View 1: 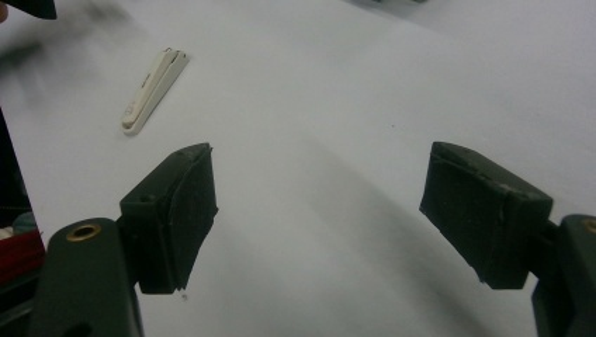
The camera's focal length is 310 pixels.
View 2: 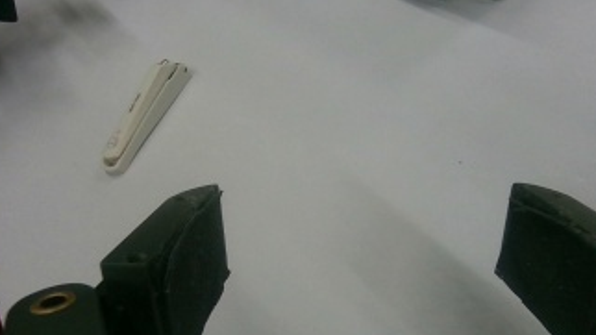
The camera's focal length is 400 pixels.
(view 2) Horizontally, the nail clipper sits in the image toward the left.
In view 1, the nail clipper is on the left.
